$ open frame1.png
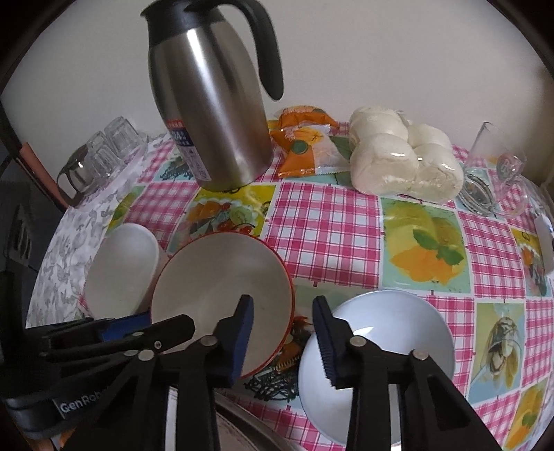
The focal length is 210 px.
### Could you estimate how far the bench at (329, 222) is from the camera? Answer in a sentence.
That's 226 mm.

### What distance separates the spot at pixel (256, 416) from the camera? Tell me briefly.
Depth: 143 mm.

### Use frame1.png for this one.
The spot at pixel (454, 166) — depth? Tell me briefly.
Roughly 167 mm from the viewpoint.

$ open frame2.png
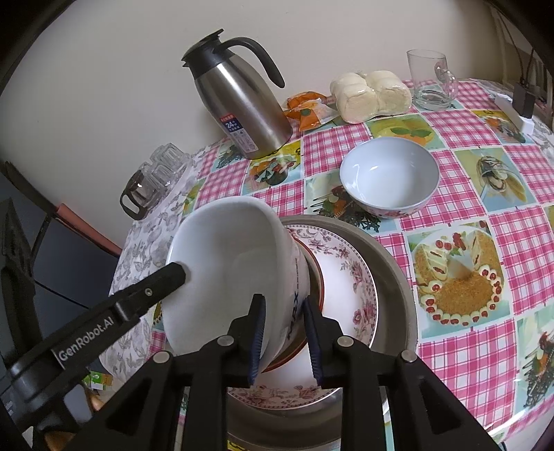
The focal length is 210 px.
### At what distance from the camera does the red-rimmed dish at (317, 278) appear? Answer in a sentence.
I'd estimate 153 mm.

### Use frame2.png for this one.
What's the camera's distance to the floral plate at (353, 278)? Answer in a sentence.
Its depth is about 185 mm.

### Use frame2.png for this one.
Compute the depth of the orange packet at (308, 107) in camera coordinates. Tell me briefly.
About 355 mm.

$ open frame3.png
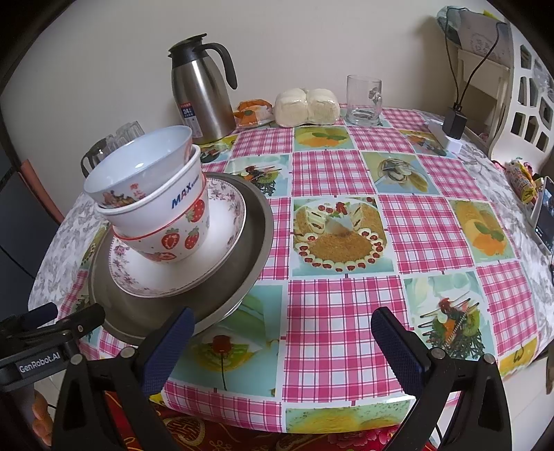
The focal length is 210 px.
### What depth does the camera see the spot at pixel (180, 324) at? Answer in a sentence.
The spot at pixel (180, 324) sits about 86 mm away.

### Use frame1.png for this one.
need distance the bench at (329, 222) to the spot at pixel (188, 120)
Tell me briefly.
Best guess: 191 mm.

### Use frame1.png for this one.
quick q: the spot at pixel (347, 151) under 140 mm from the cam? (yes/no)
no

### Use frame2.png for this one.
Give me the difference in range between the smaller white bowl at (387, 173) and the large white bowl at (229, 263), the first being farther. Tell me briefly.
Estimated 66 mm.

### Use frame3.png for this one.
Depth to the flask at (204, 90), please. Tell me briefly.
Close to 356 mm.

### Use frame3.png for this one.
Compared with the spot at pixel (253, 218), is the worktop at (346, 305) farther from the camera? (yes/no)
no

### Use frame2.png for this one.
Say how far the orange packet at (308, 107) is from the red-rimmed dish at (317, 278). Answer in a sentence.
My estimate is 357 mm.

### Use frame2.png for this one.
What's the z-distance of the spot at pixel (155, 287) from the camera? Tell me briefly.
Somewhere near 119 mm.

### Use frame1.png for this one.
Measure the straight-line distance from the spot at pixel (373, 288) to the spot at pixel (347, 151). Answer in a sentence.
My estimate is 185 mm.

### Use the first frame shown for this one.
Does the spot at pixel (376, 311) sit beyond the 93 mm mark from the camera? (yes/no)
yes

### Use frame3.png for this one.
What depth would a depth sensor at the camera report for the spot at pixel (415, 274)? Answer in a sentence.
The depth is 203 mm.

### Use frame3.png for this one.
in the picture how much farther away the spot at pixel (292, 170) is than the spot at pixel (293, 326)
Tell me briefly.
Estimated 140 mm.

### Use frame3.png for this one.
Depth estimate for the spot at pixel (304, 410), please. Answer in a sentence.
It's 142 mm away.

